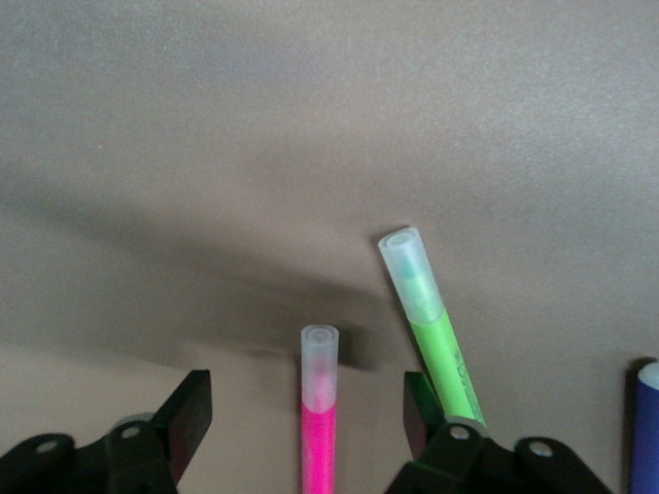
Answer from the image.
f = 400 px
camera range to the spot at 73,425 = 7.4 in
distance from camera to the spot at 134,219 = 5.9 in
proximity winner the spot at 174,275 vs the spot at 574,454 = the spot at 574,454
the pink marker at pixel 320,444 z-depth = 7.1 in
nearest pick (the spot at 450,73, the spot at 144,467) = the spot at 144,467
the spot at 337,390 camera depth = 7.0 in
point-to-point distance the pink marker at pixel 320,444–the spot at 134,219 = 4.9 in
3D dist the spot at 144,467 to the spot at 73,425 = 5.3 in
